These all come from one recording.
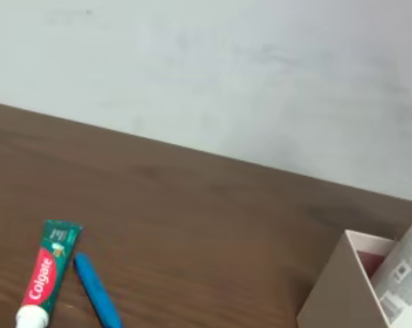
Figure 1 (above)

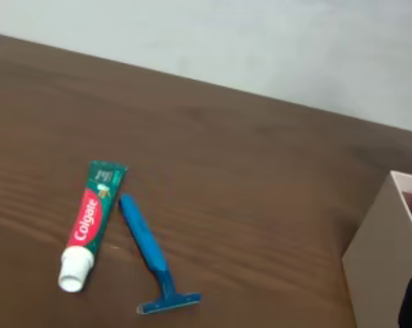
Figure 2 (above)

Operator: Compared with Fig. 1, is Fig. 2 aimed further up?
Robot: no
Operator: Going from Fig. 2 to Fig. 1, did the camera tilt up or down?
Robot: up
